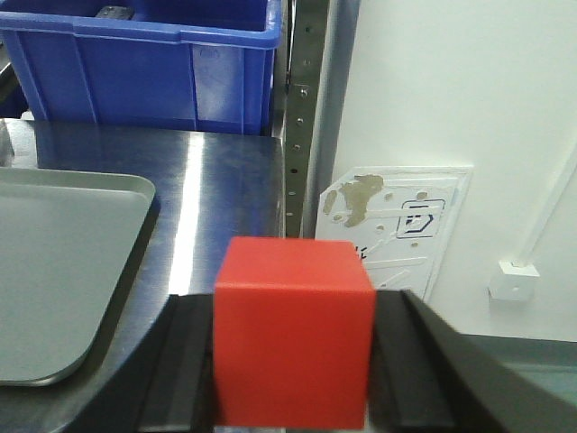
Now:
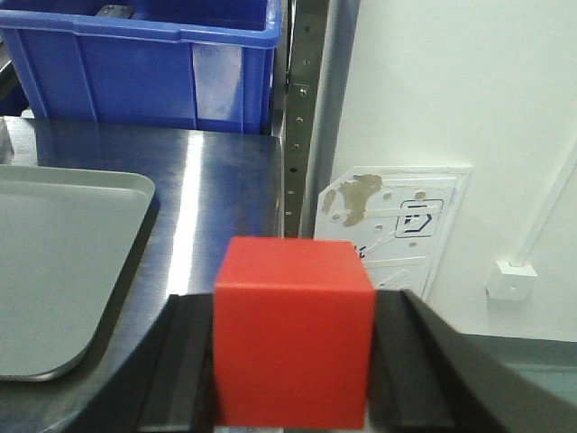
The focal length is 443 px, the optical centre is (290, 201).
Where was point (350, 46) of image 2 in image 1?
[350, 46]
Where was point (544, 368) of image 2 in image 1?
[546, 368]
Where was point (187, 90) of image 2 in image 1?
[187, 91]
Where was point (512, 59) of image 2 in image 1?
[513, 59]
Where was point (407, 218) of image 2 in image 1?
[409, 219]
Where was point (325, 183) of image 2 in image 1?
[326, 184]
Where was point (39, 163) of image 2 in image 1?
[39, 165]
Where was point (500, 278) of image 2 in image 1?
[502, 278]
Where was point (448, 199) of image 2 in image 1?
[450, 200]
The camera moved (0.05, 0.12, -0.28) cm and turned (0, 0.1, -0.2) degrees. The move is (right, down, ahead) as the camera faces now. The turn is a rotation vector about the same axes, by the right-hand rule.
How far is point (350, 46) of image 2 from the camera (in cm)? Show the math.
Match in image 1: (350, 46)
Lens distortion: small
Without the rotation = (350, 46) rotated by (0, -0.1, 0.2) degrees = (350, 46)
Parallax in x = 350 - 350 = 0 px, too small to triangulate
Estimated depth ~ 74.7 cm
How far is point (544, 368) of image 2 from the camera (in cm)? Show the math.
Match in image 1: (546, 368)
Lens distortion: small
Without the rotation = (546, 368) rotated by (0, -0.1, 0.2) degrees = (544, 369)
Parallax in y = 369 - 368 = 1 px, too small to triangulate
Estimated depth ~ 125.8 cm
